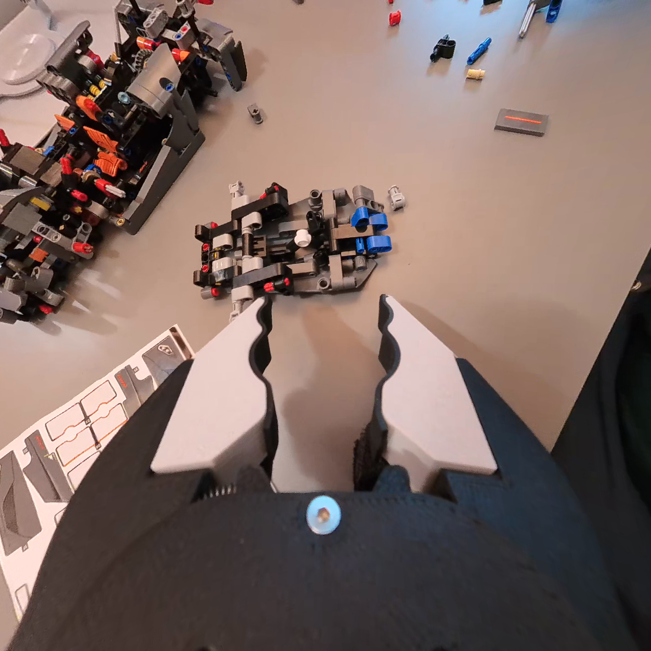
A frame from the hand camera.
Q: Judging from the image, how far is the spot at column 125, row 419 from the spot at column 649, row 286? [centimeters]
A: ~33.9 cm
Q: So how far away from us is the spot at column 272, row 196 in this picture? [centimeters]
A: ~17.1 cm
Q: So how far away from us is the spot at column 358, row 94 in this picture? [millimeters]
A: ~221 mm
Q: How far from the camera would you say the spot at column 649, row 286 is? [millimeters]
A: ~167 mm
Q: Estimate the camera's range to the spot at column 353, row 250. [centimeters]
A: ~18.0 cm
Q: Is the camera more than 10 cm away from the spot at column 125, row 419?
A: yes
